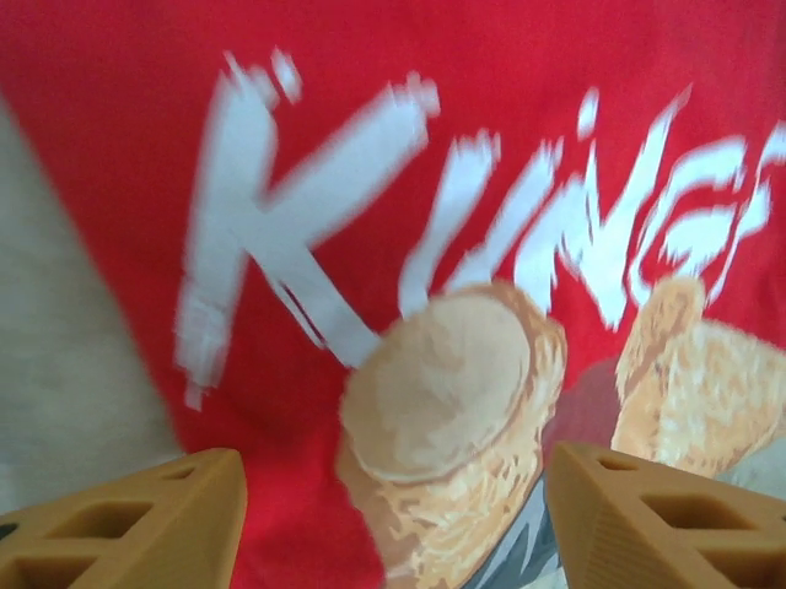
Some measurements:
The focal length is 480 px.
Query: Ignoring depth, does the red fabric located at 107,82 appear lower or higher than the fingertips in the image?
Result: The red fabric located at 107,82 is higher in the image.
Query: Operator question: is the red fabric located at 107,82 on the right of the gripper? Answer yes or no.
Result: no
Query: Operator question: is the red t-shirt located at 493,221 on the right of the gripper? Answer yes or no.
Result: yes
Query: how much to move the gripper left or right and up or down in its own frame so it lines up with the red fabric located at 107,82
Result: Move 4.4 cm left and 6.9 cm up.
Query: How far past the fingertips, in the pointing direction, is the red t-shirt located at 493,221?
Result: 3.7 cm ahead.
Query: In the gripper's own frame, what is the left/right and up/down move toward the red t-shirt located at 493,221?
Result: It's 2.3 cm right and 3.8 cm up.
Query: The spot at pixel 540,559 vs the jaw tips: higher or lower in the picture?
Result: In the picture, the spot at pixel 540,559 appears lower than the jaw tips.
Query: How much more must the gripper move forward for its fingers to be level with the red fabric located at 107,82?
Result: That'd be 1.0 cm.
